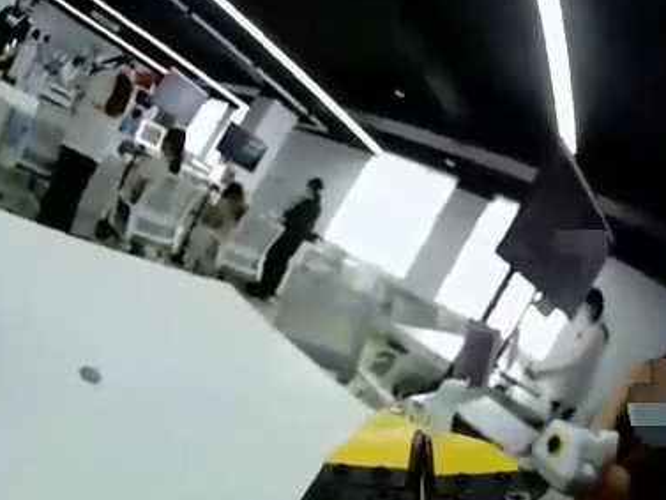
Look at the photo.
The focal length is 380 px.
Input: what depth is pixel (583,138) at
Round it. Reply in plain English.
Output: The camera is separated from pixel (583,138) by 8 ft.
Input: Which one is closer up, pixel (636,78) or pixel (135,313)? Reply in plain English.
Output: In this photo, of pixel (636,78) and pixel (135,313), the one closer to the camera is pixel (135,313).
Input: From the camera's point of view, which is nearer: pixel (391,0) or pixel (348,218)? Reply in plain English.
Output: Of pixel (391,0) and pixel (348,218), nearest the camera position is pixel (391,0).
